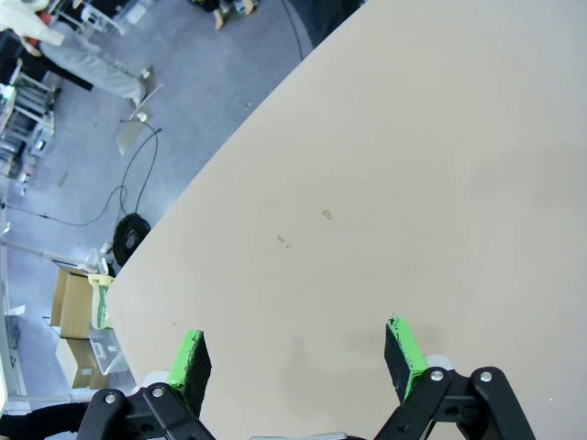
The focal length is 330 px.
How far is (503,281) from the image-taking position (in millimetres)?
250

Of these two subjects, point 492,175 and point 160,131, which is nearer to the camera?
point 492,175

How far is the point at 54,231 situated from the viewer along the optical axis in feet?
7.494

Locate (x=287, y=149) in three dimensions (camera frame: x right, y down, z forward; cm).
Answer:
(-0.7, -9.0, 39.1)

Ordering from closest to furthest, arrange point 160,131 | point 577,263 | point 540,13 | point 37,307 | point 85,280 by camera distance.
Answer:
point 577,263 → point 540,13 → point 85,280 → point 160,131 → point 37,307

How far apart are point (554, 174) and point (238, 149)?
37.4cm

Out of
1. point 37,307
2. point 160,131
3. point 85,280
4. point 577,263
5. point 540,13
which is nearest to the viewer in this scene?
point 577,263

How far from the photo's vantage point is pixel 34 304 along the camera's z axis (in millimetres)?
2268

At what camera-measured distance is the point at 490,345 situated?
9.52 inches

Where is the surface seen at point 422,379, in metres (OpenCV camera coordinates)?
(0.040, 0.048, 0.090)

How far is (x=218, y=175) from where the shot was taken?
0.434 meters

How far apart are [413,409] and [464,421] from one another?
2.5 cm

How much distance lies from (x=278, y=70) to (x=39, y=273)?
8.513 ft

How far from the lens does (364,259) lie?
0.316 meters

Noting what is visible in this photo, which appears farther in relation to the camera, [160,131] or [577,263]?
[160,131]

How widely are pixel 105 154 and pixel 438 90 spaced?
236.6 cm

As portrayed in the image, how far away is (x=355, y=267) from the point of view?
0.319 m

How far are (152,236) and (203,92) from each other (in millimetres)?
1504

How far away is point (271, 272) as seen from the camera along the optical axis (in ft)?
1.185

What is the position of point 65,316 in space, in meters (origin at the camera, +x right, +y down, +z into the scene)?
(-1.162, 0.470, 1.373)

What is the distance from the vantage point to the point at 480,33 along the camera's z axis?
304 mm

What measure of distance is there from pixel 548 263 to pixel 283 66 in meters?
1.524

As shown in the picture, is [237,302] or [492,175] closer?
[492,175]
